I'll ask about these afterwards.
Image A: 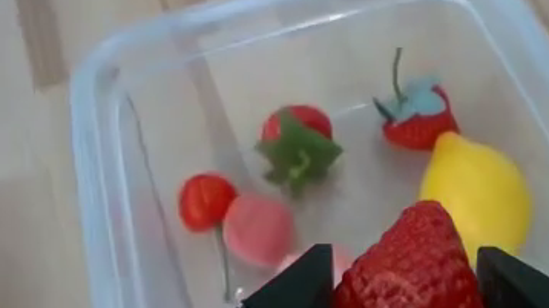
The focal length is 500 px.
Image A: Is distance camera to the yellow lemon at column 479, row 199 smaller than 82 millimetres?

no

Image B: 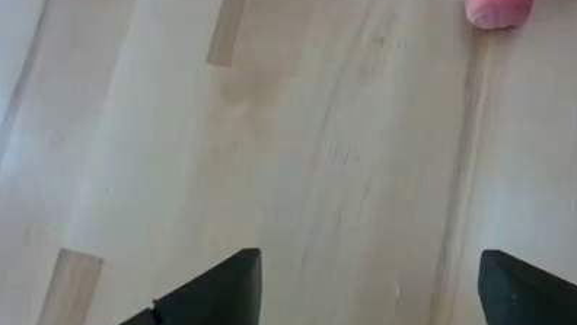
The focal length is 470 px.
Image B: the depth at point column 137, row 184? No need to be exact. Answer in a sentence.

The camera is 218 millimetres from point column 137, row 184.

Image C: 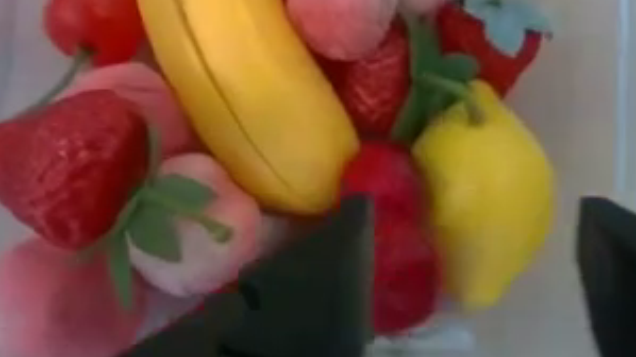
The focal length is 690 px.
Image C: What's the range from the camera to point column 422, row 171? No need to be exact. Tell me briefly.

Roughly 176 millimetres.

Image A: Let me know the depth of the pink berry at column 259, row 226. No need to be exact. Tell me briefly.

Estimated at 198 millimetres.

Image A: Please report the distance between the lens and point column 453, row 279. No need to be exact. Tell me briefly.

Somewhere near 87 millimetres.

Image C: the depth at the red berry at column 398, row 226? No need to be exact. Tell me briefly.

About 161 millimetres from the camera.

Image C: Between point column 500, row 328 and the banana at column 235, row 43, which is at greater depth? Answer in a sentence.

Point column 500, row 328 sits farther back.

